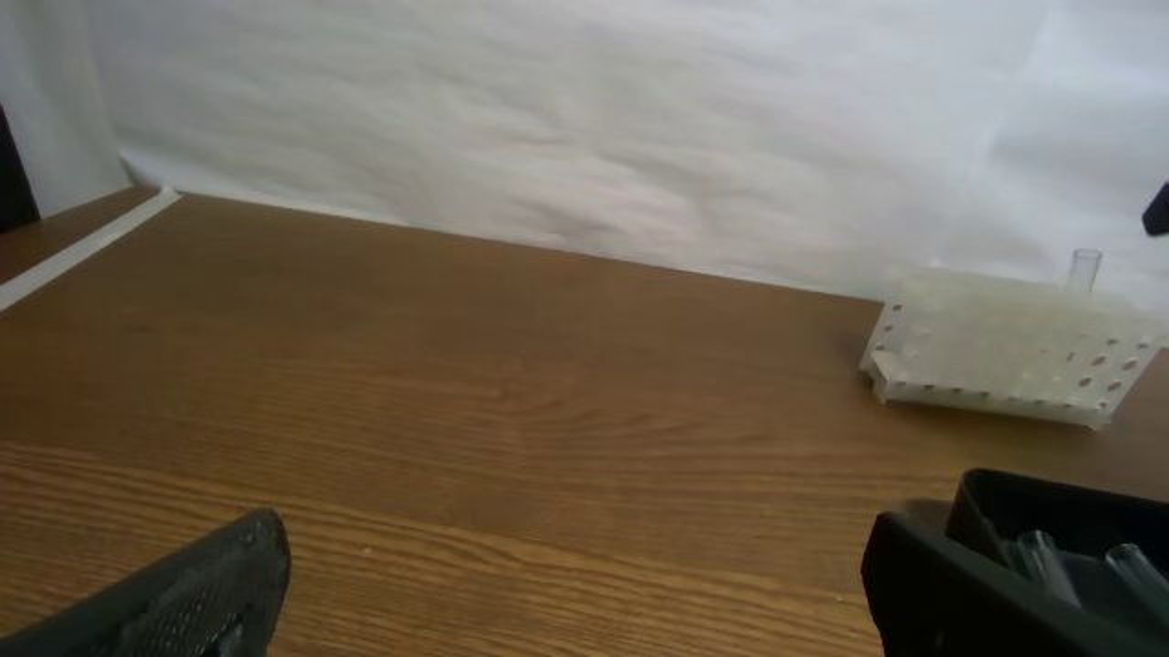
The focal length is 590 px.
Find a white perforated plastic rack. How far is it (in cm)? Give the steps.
Pixel: (996, 345)
Endpoints: (1005, 412), (1022, 282)
Size in the image = √((1022 - 1005)² + (412 - 282)²) = 131 px
Actual size ≈ 10.0 cm
Depth = focal length · actual size / size in the image = 590 · 10.0 / 131 = 45.0 cm
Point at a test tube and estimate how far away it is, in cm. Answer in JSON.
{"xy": [1085, 258], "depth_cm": 56.6}
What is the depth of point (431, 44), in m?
0.559
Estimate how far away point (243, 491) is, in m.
0.314
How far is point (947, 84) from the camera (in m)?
0.518
